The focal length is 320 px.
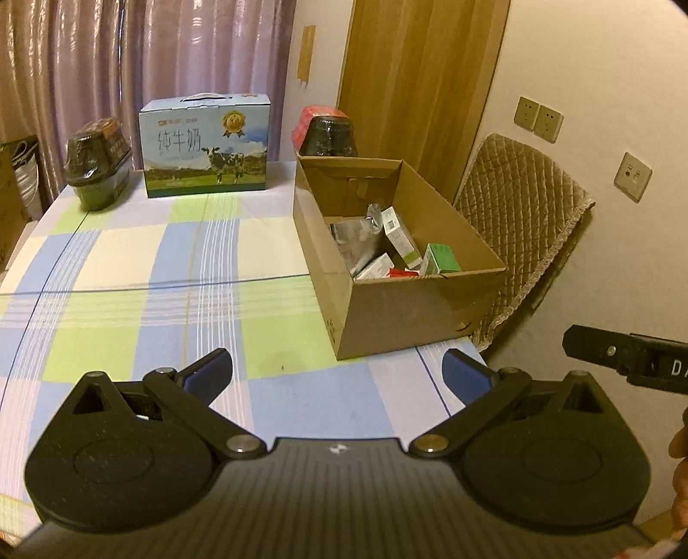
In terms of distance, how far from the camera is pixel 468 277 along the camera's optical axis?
338 mm

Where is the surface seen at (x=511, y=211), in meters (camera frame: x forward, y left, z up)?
(0.752, -0.457, 0.169)

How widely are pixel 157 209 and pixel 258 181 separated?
23.0 centimetres

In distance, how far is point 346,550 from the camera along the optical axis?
0.118 ft

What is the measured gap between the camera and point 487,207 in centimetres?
82.2

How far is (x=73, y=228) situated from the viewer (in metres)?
0.494

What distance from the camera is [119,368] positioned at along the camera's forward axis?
1.050ft

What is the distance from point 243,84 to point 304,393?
1399mm

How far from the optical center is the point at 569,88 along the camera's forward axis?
1.721 feet

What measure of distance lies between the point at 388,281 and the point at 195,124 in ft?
1.675

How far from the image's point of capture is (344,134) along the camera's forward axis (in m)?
0.607

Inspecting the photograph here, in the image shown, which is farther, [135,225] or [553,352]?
[553,352]

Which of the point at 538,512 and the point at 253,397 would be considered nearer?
the point at 538,512

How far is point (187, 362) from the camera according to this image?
1.157 feet

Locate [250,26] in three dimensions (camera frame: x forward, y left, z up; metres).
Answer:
(1.055, 0.388, 1.090)

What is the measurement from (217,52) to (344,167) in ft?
3.481
